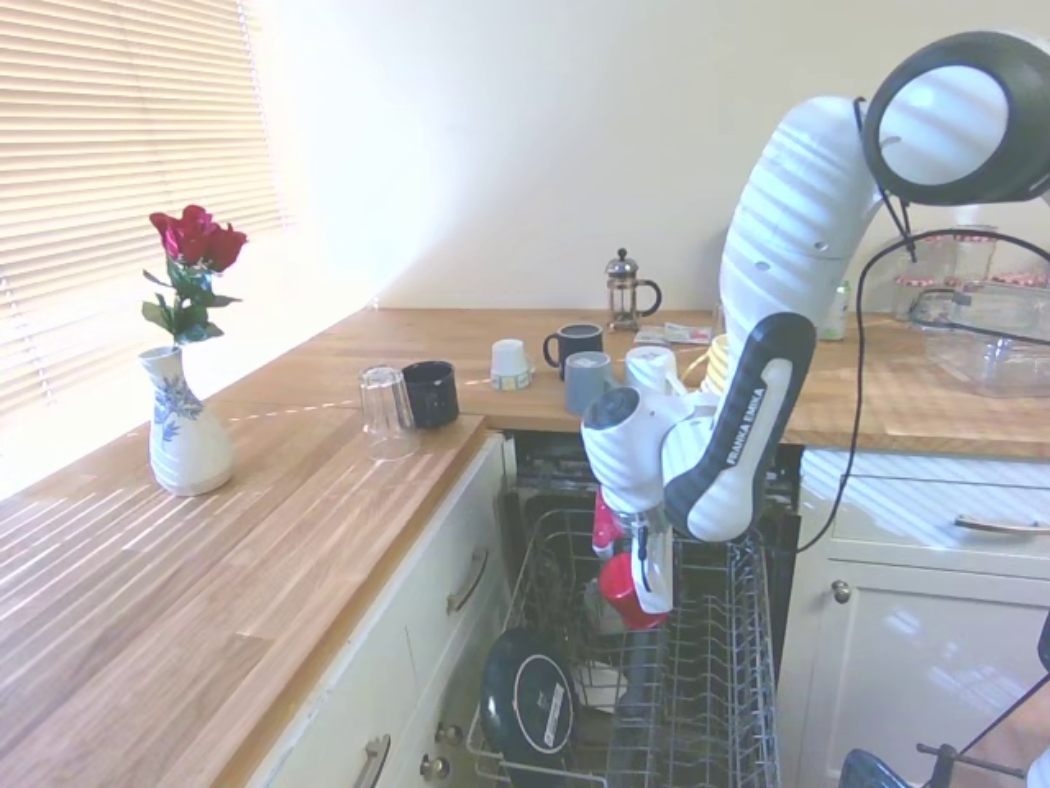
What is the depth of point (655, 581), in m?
0.760
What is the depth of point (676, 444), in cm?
70.4
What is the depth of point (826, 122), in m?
0.524
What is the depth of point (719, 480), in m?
0.636
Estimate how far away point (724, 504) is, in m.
0.642
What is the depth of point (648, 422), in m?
0.720
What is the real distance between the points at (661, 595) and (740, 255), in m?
0.403
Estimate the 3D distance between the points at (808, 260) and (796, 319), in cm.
5.1
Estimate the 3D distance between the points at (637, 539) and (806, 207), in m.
0.416
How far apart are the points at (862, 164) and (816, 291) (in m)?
0.109
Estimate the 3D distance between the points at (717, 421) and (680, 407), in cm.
10.0
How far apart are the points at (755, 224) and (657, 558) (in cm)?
40.0
